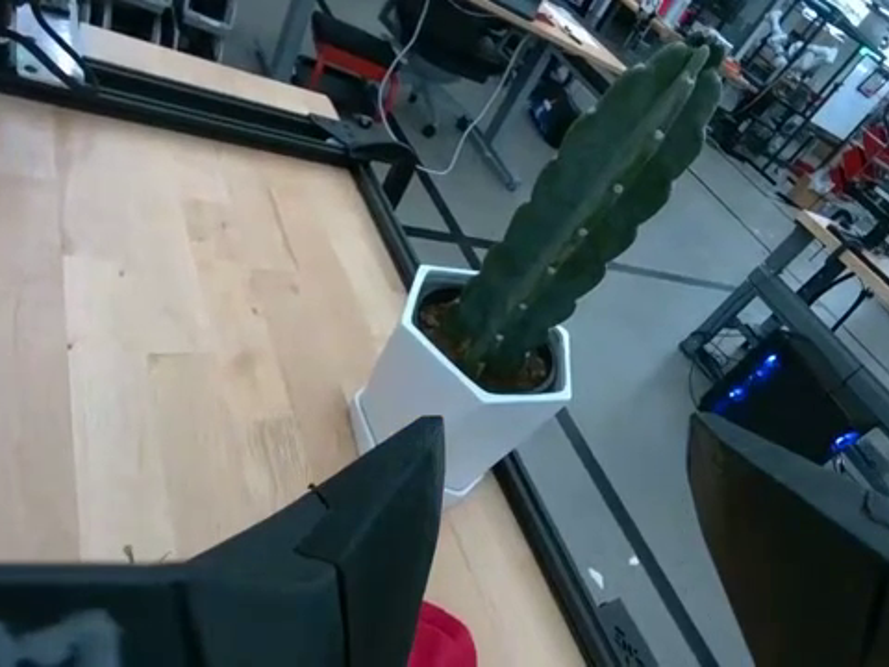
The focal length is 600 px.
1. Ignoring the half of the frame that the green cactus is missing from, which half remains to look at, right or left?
right
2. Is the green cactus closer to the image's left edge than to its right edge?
no
